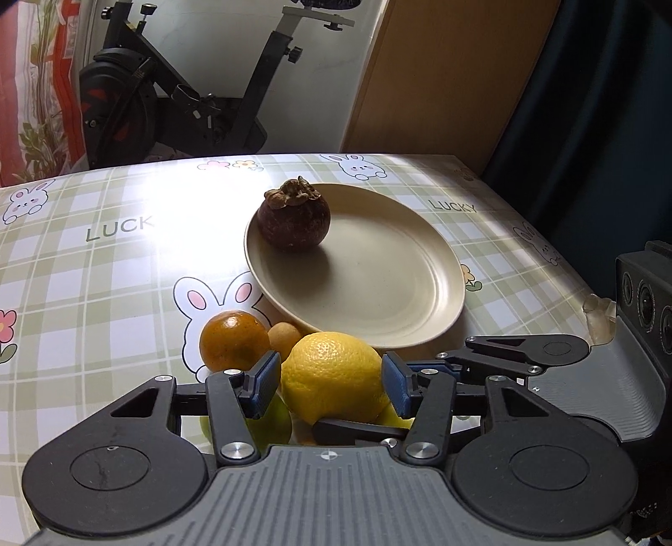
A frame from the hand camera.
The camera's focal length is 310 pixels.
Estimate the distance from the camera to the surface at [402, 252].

29.5 cm

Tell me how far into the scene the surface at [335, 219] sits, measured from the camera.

30.5 cm

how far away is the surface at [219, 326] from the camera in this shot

16.2 cm

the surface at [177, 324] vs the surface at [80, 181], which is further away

the surface at [80, 181]

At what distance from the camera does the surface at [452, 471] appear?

5.2 cm

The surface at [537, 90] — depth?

41.9 cm

